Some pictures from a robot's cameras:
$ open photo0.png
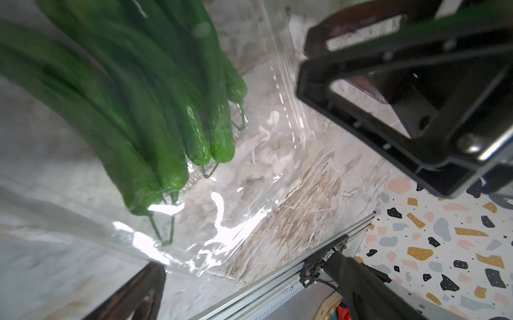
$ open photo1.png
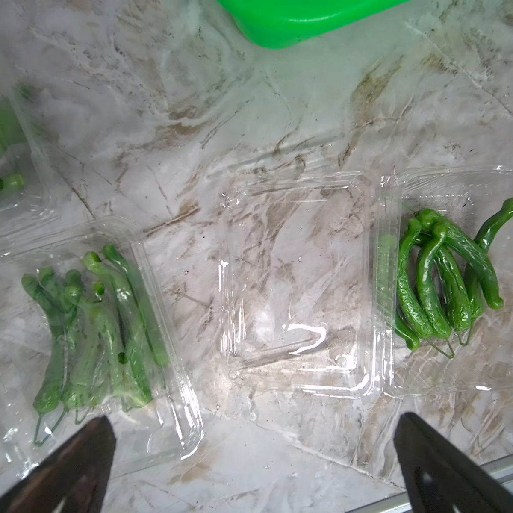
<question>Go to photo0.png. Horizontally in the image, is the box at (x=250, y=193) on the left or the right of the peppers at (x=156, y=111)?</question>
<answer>right</answer>
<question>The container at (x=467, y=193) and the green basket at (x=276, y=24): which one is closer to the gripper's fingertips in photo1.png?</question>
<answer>the green basket</answer>
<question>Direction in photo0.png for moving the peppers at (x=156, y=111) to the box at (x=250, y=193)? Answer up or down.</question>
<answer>down</answer>
